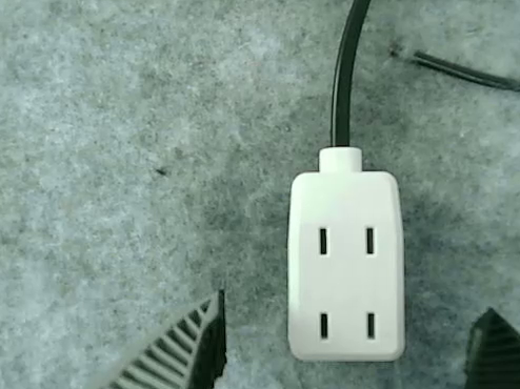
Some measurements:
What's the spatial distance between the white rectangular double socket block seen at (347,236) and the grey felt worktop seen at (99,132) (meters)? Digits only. 0.083
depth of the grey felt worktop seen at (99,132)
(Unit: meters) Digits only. 0.145
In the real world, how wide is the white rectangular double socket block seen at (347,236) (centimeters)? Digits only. 2.7
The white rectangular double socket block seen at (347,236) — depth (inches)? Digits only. 4.5
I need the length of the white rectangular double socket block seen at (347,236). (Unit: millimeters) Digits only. 52
